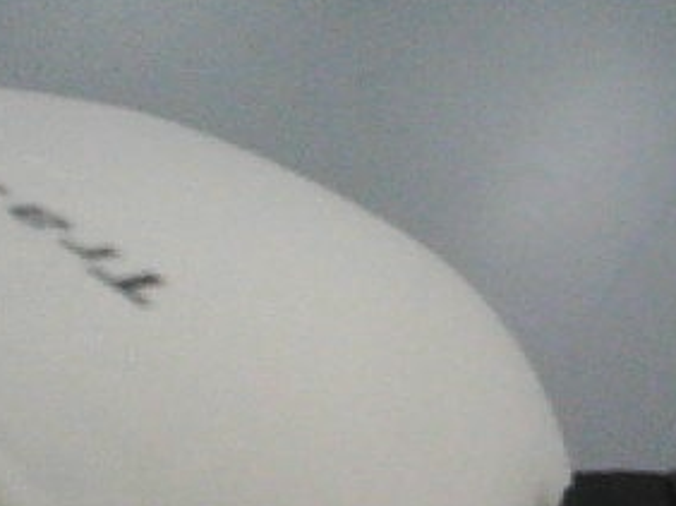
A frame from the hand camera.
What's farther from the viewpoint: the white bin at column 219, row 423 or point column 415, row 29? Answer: The more distant is point column 415, row 29.
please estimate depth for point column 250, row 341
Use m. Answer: The camera is 0.10m from point column 250, row 341.
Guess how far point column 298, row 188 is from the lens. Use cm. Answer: Maybe 14cm.
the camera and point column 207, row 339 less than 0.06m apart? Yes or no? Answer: no
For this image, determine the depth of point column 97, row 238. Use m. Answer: Close to 0.10m.
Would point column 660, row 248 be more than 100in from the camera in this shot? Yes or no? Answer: no
